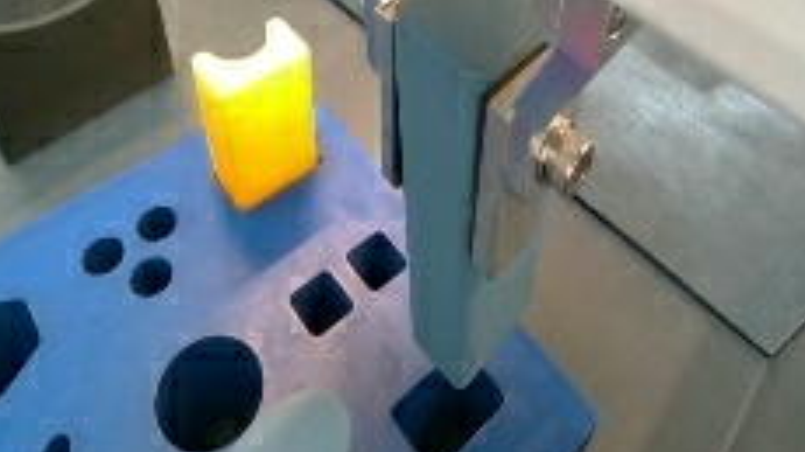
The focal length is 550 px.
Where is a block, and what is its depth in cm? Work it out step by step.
Location: (257, 117)
Opposite edges: (207, 126), (310, 102)
Span in the image = √((310 - 207)² + (126 - 102)²) = 106 px
True span ≈ 4.9 cm
Distance = focal length · true span / span in the image = 550 · 4.9 / 106 = 25.4 cm
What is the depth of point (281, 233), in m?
0.271
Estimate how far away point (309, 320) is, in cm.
27.2
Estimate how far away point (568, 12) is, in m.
0.093
